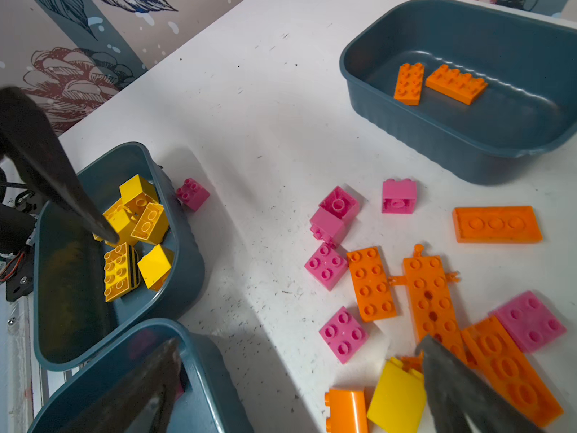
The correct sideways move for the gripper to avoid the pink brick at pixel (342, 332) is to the left.
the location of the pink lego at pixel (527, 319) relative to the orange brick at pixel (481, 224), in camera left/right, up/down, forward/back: 3 mm right, 66 mm down and 44 mm back
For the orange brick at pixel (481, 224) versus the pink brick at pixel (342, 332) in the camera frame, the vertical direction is up.
